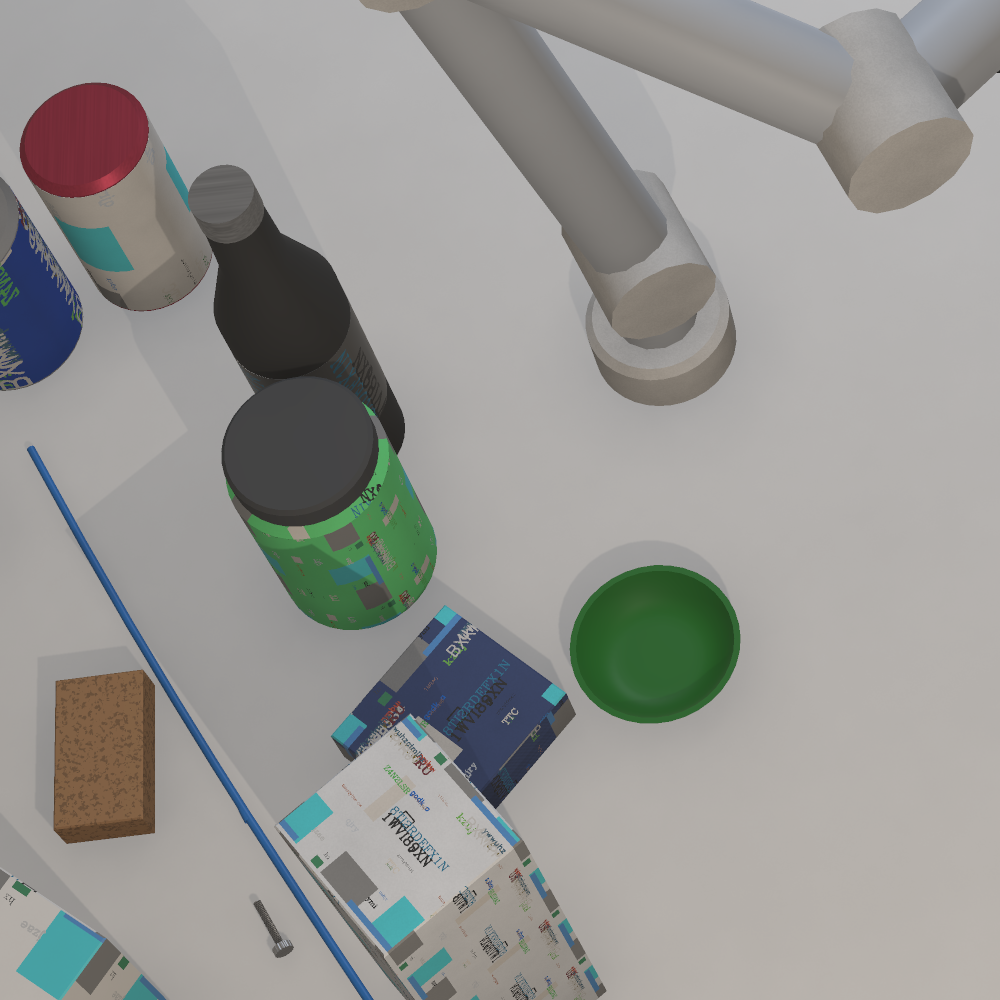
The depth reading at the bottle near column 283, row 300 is one hundred forty-two centimetres.
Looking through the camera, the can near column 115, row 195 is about one hundred fifty-three centimetres away.
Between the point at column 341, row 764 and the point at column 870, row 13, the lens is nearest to the point at column 870, row 13.
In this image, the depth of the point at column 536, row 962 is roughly one hundred thirty-four centimetres.
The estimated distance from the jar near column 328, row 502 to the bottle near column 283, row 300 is nine centimetres.
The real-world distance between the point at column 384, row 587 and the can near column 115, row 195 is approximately twenty-four centimetres.
